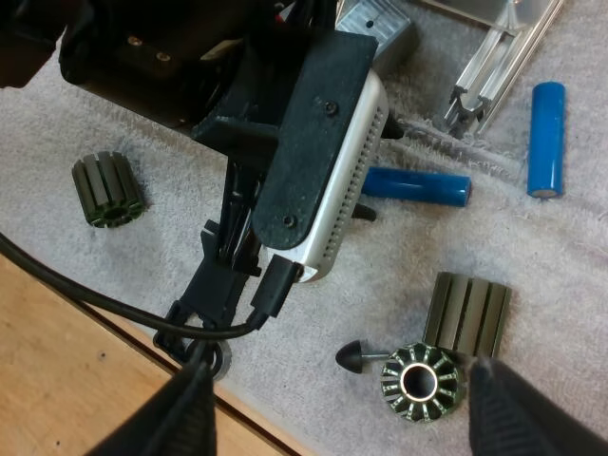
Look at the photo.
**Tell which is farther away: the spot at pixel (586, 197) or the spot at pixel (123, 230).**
the spot at pixel (123, 230)

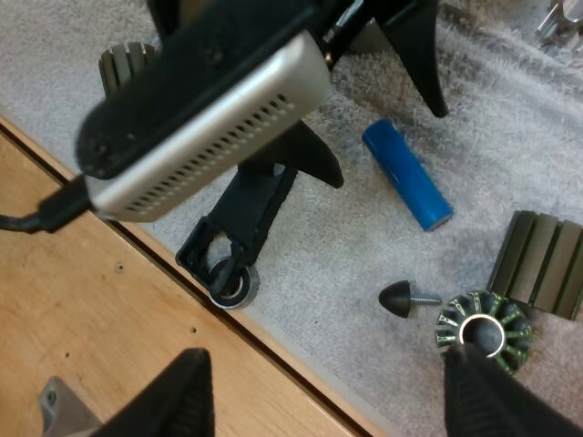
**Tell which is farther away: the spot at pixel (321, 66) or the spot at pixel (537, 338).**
the spot at pixel (537, 338)

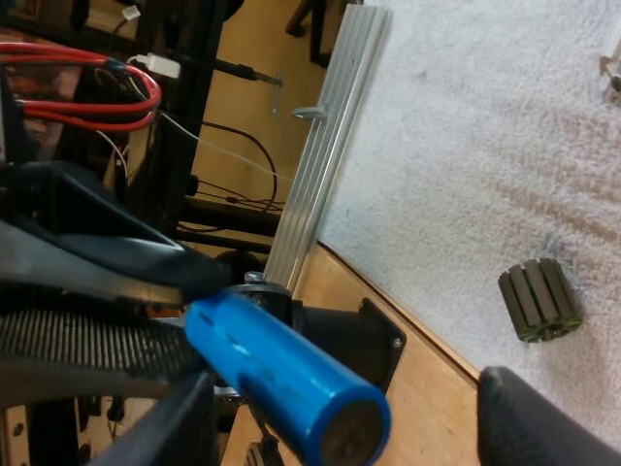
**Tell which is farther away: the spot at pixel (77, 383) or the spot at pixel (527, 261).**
the spot at pixel (527, 261)

